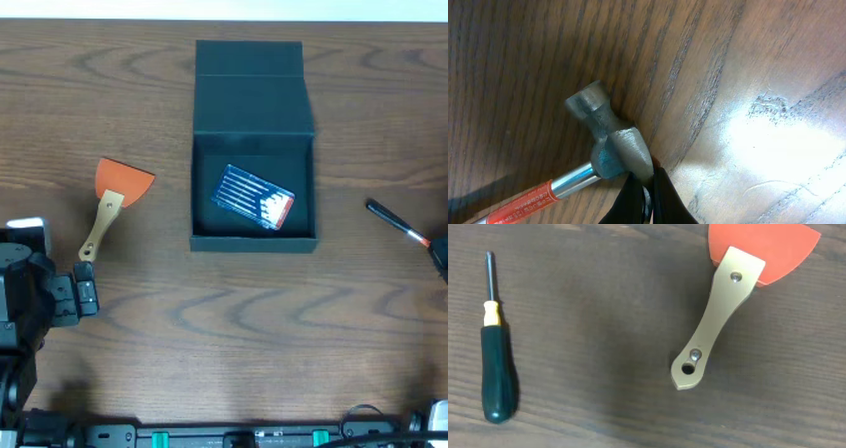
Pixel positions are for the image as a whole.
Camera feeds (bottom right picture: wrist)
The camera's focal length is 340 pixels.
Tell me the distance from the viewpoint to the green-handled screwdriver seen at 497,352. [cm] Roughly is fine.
26 cm.
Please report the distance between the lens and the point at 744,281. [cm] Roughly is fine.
28 cm.
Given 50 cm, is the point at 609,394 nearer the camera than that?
Yes.
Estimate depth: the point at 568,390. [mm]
268 mm.
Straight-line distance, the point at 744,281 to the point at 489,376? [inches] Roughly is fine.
8 in.
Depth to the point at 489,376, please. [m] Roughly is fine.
0.26 m.
